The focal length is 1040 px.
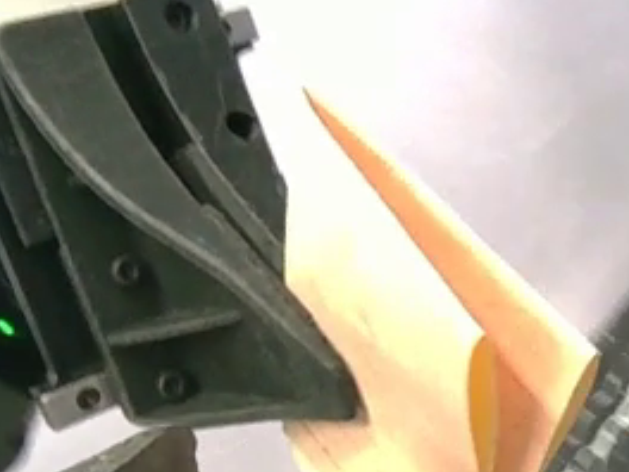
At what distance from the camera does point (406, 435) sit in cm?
19.2

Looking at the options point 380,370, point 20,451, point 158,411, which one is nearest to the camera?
point 380,370

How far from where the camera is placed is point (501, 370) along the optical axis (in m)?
0.161

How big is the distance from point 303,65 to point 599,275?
12.05 inches

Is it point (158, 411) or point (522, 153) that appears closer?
point (158, 411)

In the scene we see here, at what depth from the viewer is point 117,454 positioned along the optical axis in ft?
0.443

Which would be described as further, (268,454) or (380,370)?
(268,454)

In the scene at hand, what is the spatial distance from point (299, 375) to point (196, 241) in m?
0.038

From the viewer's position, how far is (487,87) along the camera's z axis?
0.808 metres

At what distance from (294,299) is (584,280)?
0.692 metres

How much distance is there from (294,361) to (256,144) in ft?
0.208

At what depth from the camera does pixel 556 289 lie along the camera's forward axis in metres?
0.864

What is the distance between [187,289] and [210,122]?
40 millimetres

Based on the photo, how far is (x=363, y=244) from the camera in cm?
17.7

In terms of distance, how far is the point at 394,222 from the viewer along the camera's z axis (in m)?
0.167

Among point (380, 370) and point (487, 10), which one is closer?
point (380, 370)

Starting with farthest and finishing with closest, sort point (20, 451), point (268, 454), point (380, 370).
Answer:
1. point (268, 454)
2. point (20, 451)
3. point (380, 370)

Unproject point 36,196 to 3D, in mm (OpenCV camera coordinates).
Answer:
(-64, -9, 267)

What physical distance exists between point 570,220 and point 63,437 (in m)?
0.432

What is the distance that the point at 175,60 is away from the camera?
263 mm

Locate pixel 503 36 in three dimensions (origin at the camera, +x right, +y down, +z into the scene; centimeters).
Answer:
(14.7, -15.3, 80.1)

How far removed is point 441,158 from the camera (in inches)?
32.03

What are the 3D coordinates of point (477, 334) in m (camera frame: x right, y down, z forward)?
(0.025, 0.015, 0.157)
